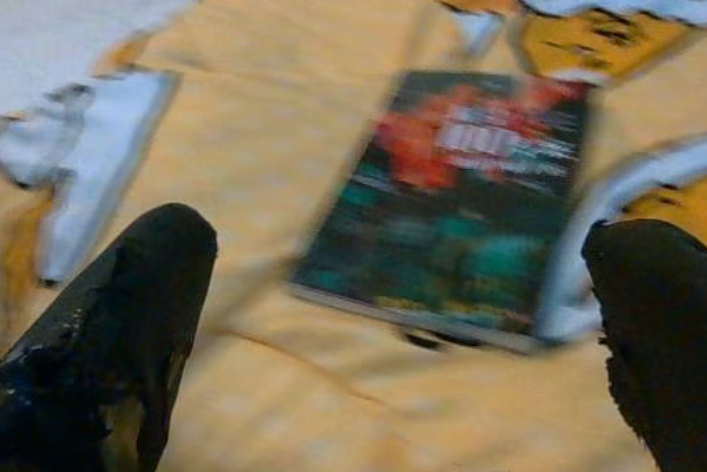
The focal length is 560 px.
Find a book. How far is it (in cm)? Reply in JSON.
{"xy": [458, 205], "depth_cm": 32.5}
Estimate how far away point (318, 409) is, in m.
0.271
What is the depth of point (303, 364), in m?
0.290
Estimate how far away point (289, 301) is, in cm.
31.5
